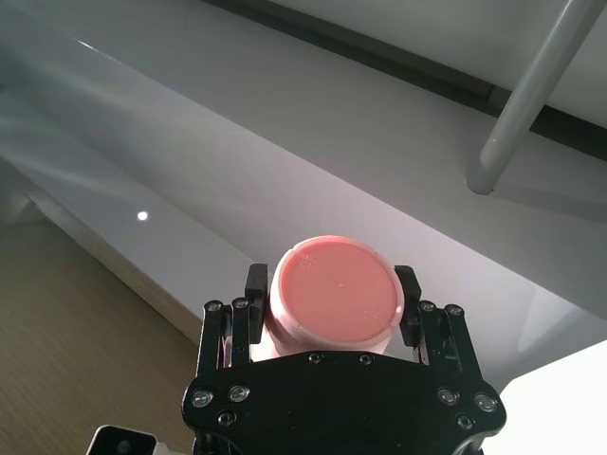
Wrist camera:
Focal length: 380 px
Operator: Does the point at (468, 286) lie farther from the camera than the point at (189, 341)? Answer yes or no.
Robot: No
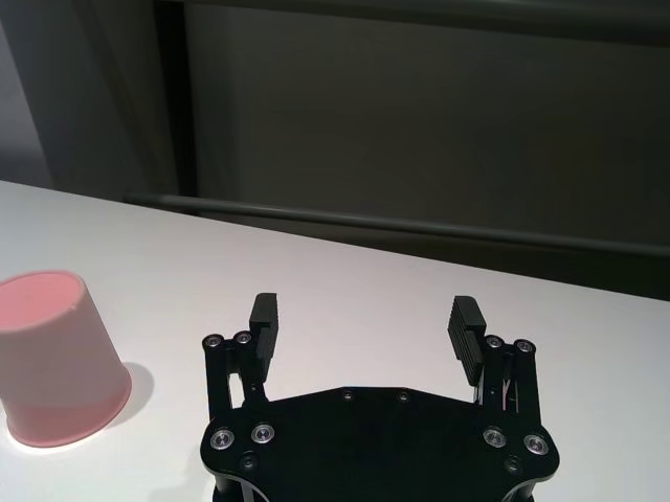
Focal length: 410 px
Operator: Does the point at (551, 286) lie farther from the camera than the point at (454, 478)? Answer yes or no.
Robot: Yes
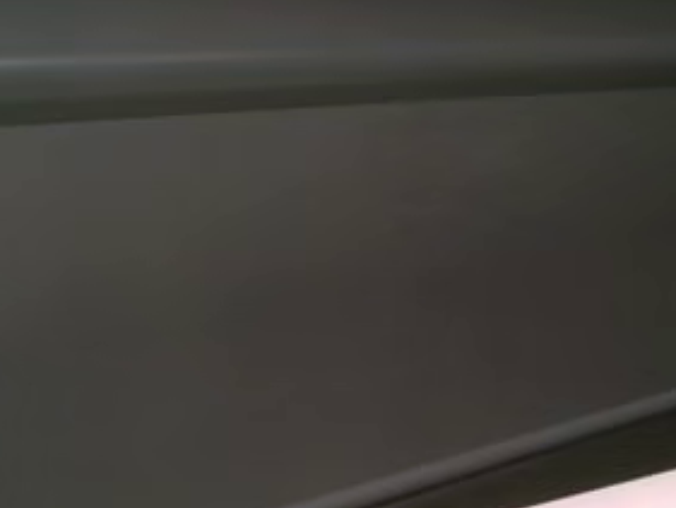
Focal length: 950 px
Operator: Does the point at (402, 374) lie farther from the camera than the point at (10, 68)? Answer yes or no.
Robot: Yes
